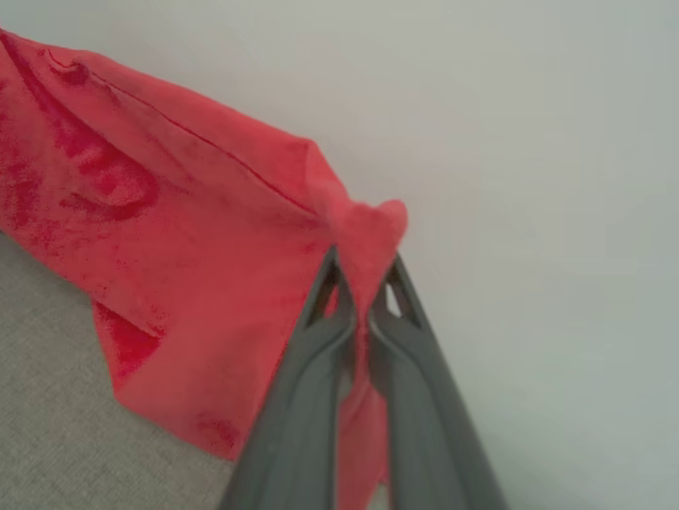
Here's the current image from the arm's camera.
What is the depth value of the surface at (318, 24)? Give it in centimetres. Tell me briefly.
It's roughly 28.0 centimeters from the lens.
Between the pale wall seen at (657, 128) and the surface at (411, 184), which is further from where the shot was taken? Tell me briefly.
The surface at (411, 184), by depth.
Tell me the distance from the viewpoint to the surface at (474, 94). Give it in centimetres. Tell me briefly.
I'd estimate 26.2 centimeters.
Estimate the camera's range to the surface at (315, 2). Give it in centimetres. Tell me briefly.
27.4 centimeters from the camera.
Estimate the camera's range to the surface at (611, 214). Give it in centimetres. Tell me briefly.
The surface at (611, 214) sits about 26.5 centimeters away.
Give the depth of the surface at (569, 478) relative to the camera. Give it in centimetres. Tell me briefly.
It's 39.0 centimeters away.
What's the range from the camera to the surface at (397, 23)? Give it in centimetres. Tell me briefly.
Somewhere near 26.0 centimeters.
